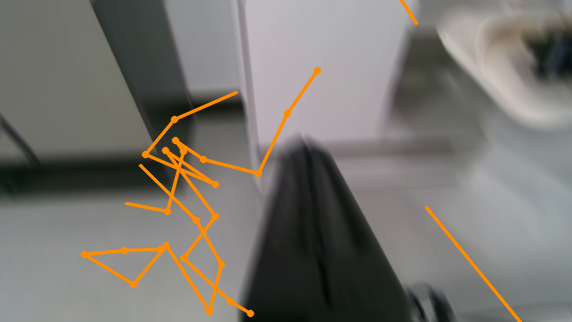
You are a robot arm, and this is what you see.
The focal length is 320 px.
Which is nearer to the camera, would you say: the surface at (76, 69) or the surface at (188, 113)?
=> The surface at (76, 69)
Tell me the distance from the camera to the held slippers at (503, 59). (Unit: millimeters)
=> ~420 millimetres
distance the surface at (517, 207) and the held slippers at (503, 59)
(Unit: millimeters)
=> ~417 millimetres
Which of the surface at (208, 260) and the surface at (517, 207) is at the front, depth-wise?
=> The surface at (208, 260)
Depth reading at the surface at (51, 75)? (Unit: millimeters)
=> ~464 millimetres
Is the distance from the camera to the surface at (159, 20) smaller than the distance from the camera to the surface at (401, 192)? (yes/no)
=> Yes
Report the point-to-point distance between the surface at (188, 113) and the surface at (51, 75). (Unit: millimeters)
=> ~350 millimetres
